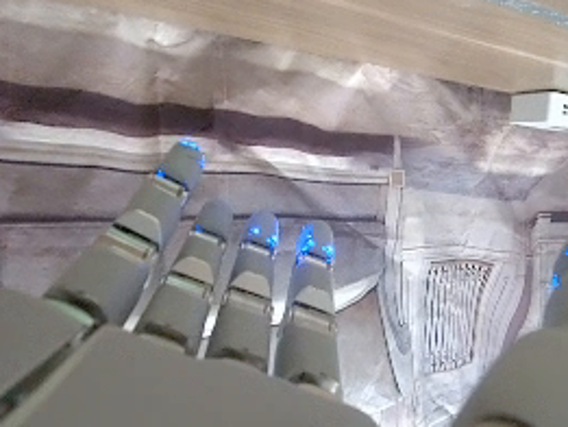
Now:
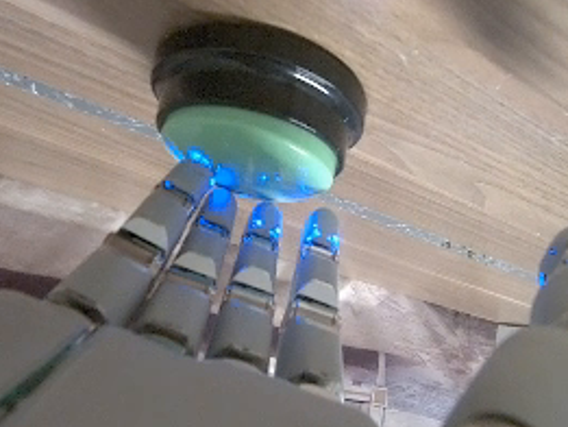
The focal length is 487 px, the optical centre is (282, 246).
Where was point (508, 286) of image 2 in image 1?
[521, 34]
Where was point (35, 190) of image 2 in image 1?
[31, 0]
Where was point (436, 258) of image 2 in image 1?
[446, 7]
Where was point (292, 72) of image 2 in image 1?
out of view
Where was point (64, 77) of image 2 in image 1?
out of view
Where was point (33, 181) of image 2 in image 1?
out of view
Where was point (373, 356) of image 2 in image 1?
[388, 140]
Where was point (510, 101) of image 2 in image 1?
out of view
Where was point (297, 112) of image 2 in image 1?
out of view
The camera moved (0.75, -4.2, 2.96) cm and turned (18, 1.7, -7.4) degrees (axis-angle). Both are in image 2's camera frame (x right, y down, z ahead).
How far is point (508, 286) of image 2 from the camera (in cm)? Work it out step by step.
Same point in image 1: (521, 34)
Lens distortion: small, but non-square pixels can throw off triangulation
Depth: about 49.1 cm
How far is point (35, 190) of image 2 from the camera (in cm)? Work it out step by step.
Same point in image 1: (31, 0)
Lens distortion: small, but non-square pixels can throw off triangulation
Depth: about 47.0 cm
